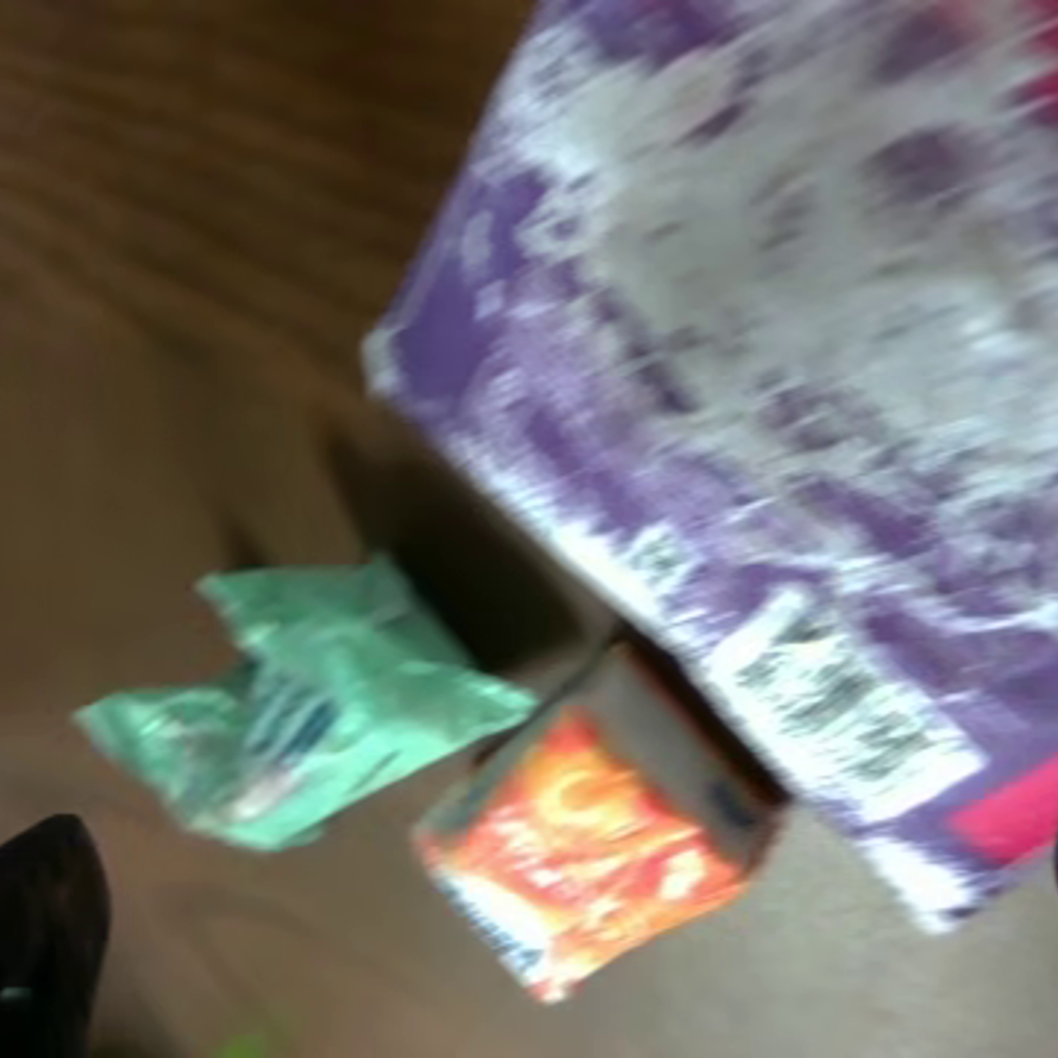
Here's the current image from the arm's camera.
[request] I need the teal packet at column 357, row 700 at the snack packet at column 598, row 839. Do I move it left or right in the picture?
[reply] right
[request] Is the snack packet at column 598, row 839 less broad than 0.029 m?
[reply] no
